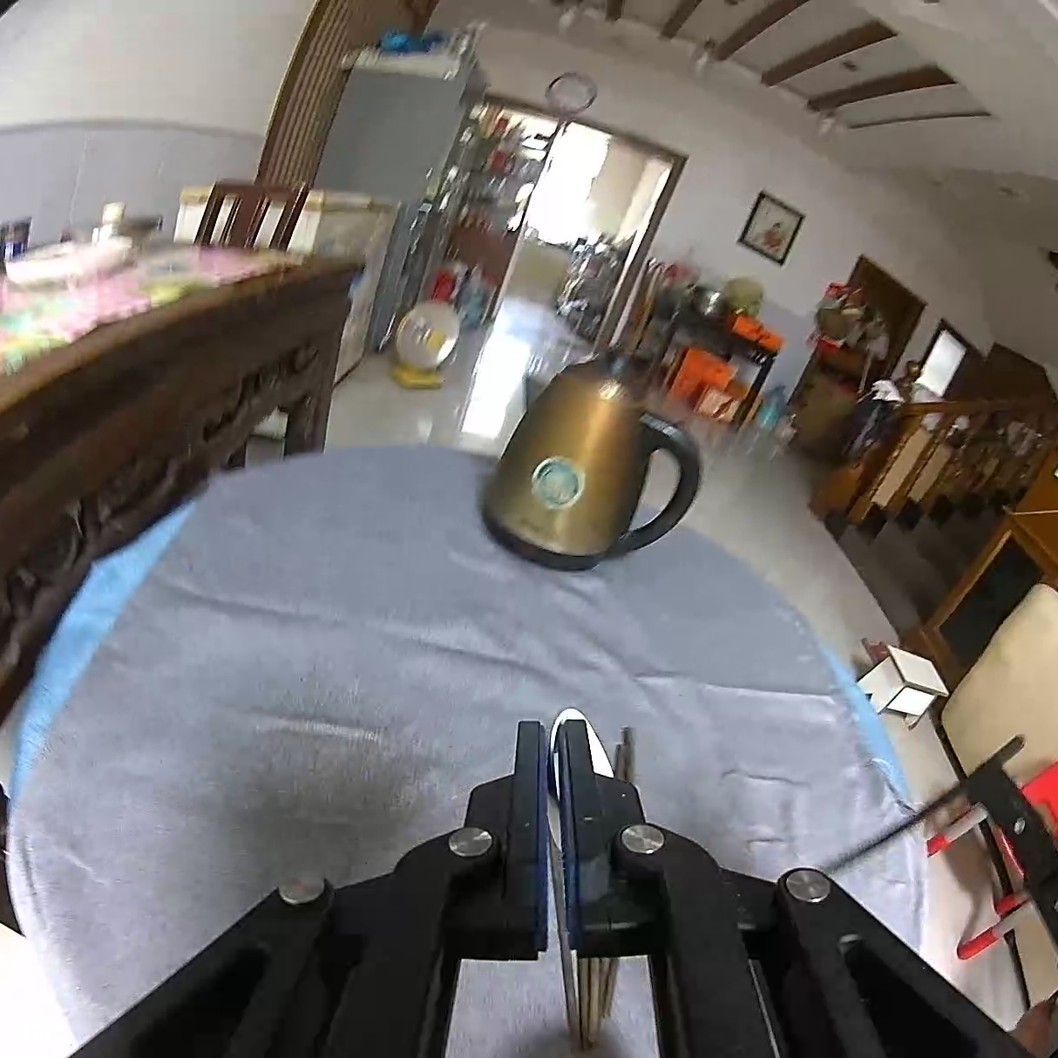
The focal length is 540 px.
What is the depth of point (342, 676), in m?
0.382
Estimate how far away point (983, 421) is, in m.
2.436
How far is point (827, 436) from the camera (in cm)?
422.9
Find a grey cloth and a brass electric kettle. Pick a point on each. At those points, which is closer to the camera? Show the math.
Grey cloth: pixel (332, 654), depth ≈ 39.3 cm
Brass electric kettle: pixel (565, 485), depth ≈ 53.0 cm
Compare the depths: 39.3 < 53.0
Closer to the camera: grey cloth
